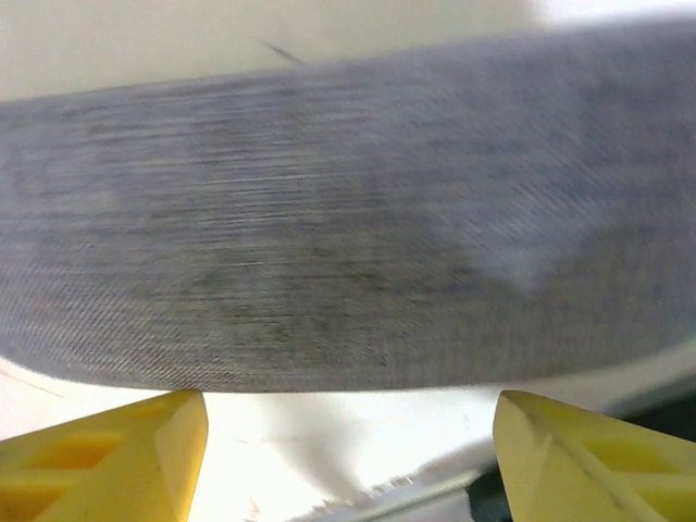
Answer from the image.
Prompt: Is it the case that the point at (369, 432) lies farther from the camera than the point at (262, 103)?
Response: Yes

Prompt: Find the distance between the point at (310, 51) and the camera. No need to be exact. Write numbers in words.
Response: Three inches

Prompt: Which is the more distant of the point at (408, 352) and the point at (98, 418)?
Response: The point at (408, 352)

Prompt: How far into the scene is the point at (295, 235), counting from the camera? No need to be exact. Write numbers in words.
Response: Four inches

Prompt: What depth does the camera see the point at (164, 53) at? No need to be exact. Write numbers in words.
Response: Three inches

